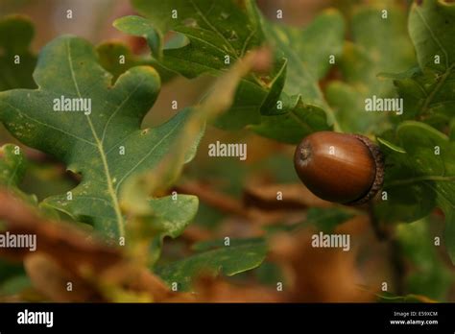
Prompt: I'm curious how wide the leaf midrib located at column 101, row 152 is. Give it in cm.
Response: 0.1 centimetres

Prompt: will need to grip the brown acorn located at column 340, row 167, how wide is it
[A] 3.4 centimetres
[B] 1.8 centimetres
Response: B

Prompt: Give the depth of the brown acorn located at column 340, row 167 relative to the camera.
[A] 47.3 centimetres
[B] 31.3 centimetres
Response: B

